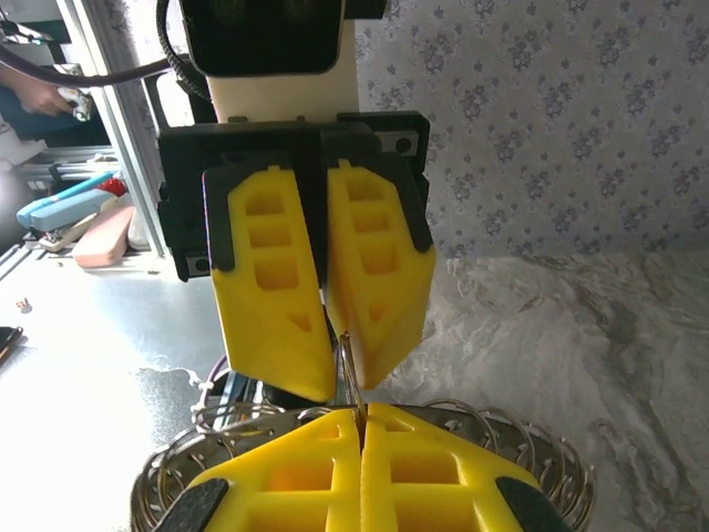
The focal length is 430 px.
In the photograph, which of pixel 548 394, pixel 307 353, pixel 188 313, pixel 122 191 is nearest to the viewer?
pixel 307 353

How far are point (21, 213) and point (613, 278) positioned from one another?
997 mm

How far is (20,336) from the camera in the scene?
57.6 centimetres

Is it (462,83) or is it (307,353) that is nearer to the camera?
(307,353)

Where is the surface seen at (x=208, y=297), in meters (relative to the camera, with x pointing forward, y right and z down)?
(0.628, -0.214, 0.045)

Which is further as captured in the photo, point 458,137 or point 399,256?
point 458,137

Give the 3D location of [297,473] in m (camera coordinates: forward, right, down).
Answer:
(0.072, -0.010, 0.035)

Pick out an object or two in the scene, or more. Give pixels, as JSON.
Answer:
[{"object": "fringe", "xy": [521, 442]}]

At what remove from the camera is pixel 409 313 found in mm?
110

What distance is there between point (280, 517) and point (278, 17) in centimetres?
11.7

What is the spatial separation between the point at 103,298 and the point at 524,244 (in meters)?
0.676

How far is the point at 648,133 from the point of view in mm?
630

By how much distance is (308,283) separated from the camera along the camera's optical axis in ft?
0.351

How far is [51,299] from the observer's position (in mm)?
637

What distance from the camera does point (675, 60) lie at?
0.573 meters

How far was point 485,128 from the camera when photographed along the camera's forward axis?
0.624 metres

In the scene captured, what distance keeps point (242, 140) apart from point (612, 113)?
0.647 m

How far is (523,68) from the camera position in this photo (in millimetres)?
578
